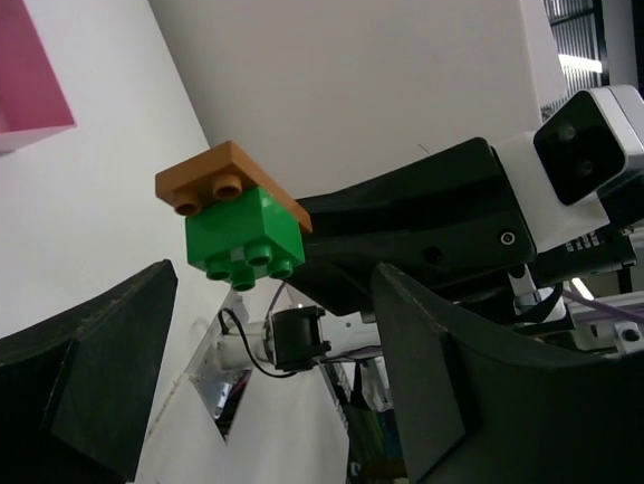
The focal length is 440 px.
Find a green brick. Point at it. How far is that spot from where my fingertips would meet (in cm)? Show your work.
Where the fingertips would meet: pixel (271, 271), depth ≈ 14.9 cm
Green brick: pixel (246, 238), depth ≈ 14.3 cm
Forward = object depth − fingertip depth = 14.3 − 14.9 = -0.6 cm
Right of the fingertips ≈ -0.8 cm
Down from the fingertips ≈ -1.1 cm
Straight-line distance = √(forward² + right² + down²) = √((-0.6)² + (-0.8)² + (-1.1)²) = 1.5 cm
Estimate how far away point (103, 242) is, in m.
0.48
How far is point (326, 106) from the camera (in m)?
0.78
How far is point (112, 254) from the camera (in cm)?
49.2
